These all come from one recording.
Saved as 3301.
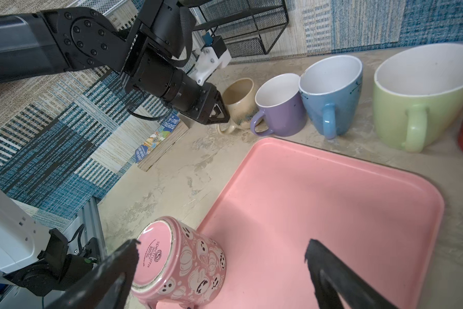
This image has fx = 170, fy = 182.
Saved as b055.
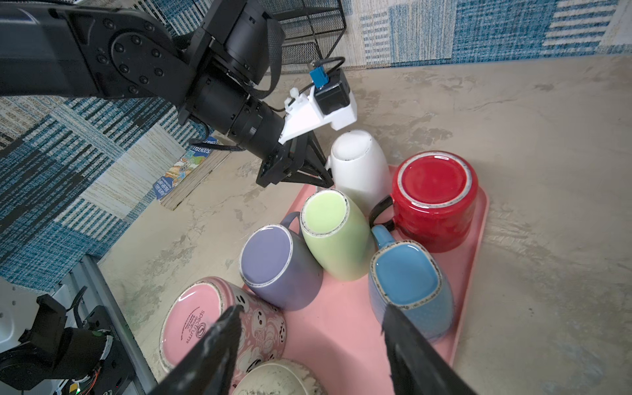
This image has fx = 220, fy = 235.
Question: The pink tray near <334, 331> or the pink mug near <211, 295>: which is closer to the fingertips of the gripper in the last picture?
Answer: the pink mug

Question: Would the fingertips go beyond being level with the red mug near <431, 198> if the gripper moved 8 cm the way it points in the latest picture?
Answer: no

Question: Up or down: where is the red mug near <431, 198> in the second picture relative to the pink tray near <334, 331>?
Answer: up

